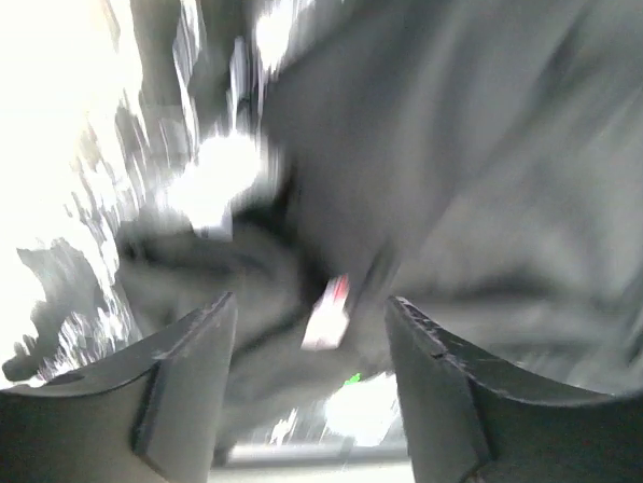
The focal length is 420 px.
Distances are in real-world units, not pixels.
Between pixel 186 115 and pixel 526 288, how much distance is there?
257mm

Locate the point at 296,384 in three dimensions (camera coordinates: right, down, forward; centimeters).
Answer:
(-1.7, 9.9, 28.8)

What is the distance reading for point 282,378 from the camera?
28.0 centimetres

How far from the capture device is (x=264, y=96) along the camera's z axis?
0.565 ft

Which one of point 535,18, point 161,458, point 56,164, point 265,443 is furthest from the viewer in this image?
point 265,443

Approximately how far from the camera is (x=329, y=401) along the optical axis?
0.312 meters

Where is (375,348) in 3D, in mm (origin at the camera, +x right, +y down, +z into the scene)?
(37, 75, 291)

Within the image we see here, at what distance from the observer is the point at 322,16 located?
0.531 ft

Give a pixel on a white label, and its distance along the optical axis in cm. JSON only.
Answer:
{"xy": [325, 312], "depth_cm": 25.5}

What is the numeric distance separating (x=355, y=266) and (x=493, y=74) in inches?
4.68

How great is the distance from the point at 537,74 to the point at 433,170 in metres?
0.066

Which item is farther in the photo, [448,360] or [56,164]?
[56,164]

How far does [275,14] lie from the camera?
0.513 ft

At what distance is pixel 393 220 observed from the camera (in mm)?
229

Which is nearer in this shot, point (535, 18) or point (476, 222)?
point (535, 18)

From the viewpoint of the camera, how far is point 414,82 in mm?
188

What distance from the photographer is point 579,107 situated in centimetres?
22.3

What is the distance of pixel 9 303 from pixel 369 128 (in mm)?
185
